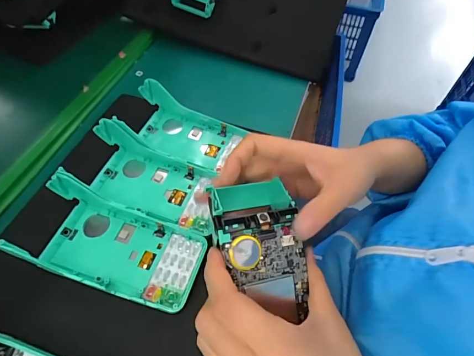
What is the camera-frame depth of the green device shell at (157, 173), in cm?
34.4
